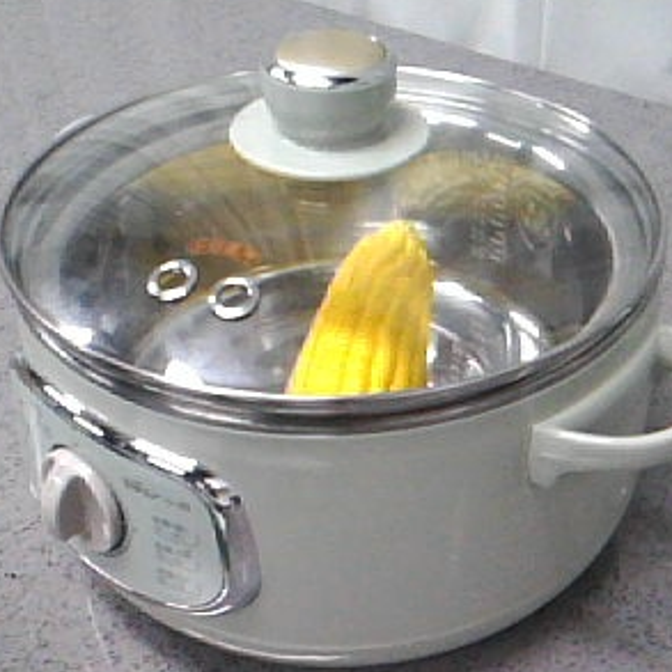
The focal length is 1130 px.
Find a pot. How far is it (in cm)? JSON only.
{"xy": [377, 528], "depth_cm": 35.7}
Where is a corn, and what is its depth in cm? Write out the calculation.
Position in the image: (372, 322)
Endpoints: (322, 305), (430, 315)
Size in the image = √((430 - 322)² + (315 - 305)²) = 108 px
Real size ≈ 4.4 cm
Distance from the camera = focal length × real size / size in the image = 1130 × 4.4 / 108 = 46.0 cm
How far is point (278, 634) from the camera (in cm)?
39.2
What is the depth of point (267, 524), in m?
0.356
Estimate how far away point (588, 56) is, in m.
0.777
